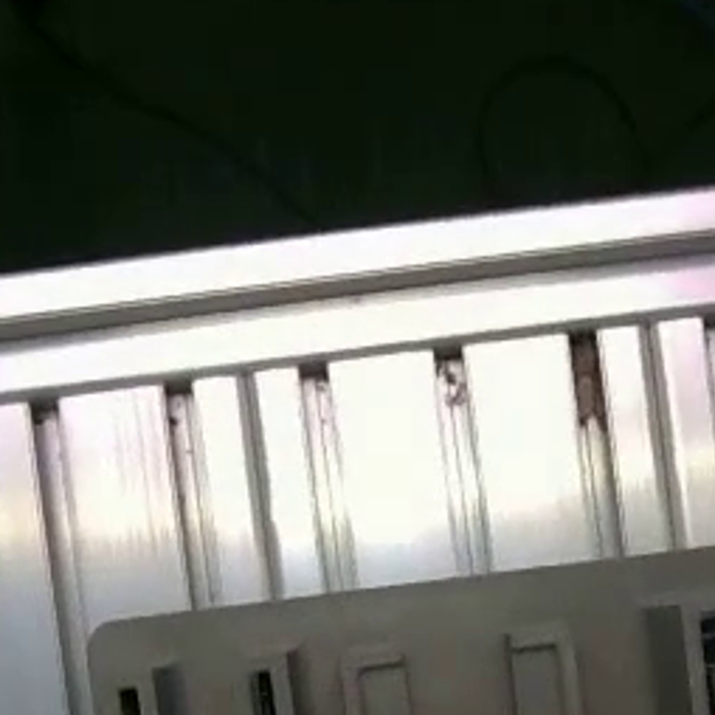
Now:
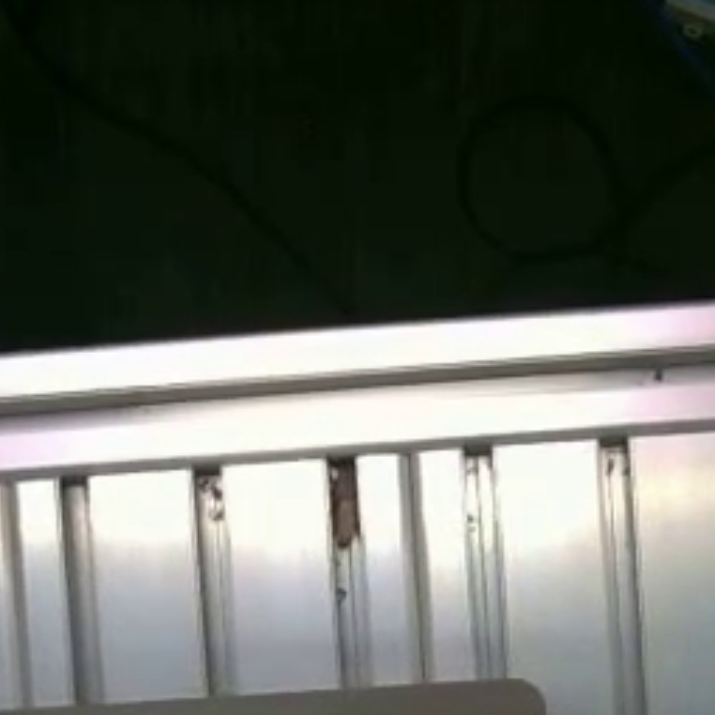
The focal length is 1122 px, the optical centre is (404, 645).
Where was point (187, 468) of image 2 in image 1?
[428, 351]
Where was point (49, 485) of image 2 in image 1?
[288, 375]
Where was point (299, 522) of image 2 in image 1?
[543, 401]
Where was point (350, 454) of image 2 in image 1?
[591, 328]
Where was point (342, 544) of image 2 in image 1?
[582, 421]
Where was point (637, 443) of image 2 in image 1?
out of view
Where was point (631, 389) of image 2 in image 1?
out of view
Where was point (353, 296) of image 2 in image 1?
hidden
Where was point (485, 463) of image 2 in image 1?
out of view
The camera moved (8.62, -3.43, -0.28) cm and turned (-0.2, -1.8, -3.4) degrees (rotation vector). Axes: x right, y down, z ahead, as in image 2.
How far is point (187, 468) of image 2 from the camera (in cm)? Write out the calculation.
In image 1: (428, 351)
Lens distortion: small
Corrected for the turn = (428, 351) rotated by (0.2, 1.8, 3.4) degrees = (481, 349)
Disparity in x = 481 - 187 = 294 px
Pixels from centre = 481 - 404 = 77 px
Depth = (focal length * move right - pixels from centre * move ahead) / disparity = (1122 * 8.62 - 77 * (-0.28)) / 294 = (9671.64 - (-21.56)) / 294 = 9693.2 / 294 = 33.0 cm
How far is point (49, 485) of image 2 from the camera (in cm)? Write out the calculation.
In image 1: (288, 375)
Lens distortion: small
Corrected for the turn = (288, 375) rotated by (0.2, 1.8, 3.4) degrees = (340, 366)
Disparity in x = 340 - 49 = 291 px
Pixels from centre = 340 - 404 = -64 px
Depth = (focal length * move right - pixels from centre * move ahead) / disparity = (1122 * 8.62 - (-64) * (-0.28)) / 291 = (9671.64 - 17.92) / 291 = 9653.72 / 291 = 33.2 cm
